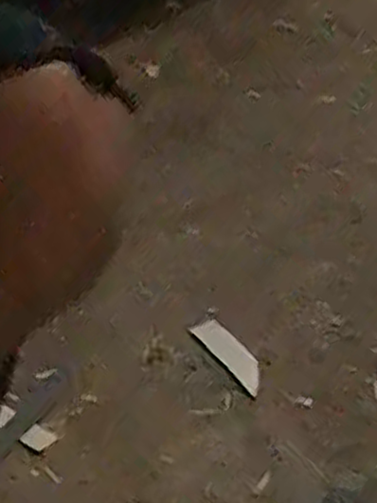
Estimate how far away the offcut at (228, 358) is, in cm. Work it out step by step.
Endpoints: (190, 326), (257, 395)
True size: about 8.5 cm
Apparent size = sqrt((257 - 190)^2 + (395 - 326)^2) = 96 px
Focal length: about 760 px
Distance = focal length * true size / apparent size = 760 * 8.5 / 96 = 67.3 cm
